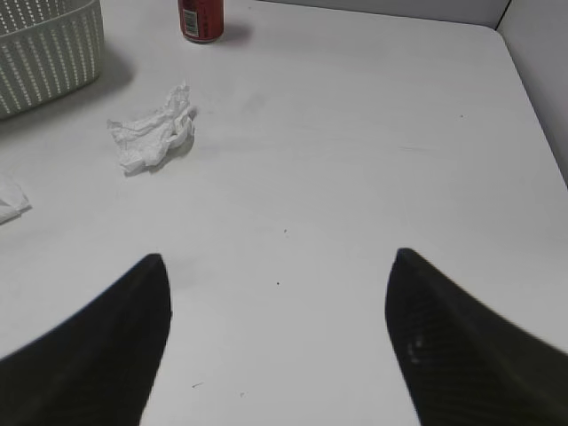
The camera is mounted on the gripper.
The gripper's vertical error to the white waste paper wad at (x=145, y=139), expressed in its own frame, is 6 centimeters down.
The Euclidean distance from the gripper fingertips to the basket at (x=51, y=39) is 42 centimeters.
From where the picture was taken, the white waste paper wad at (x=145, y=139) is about 44 centimeters away.
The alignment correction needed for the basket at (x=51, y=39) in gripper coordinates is 22 centimeters to the left and 4 centimeters up.
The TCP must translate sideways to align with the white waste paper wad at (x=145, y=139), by 13 centimeters to the left.
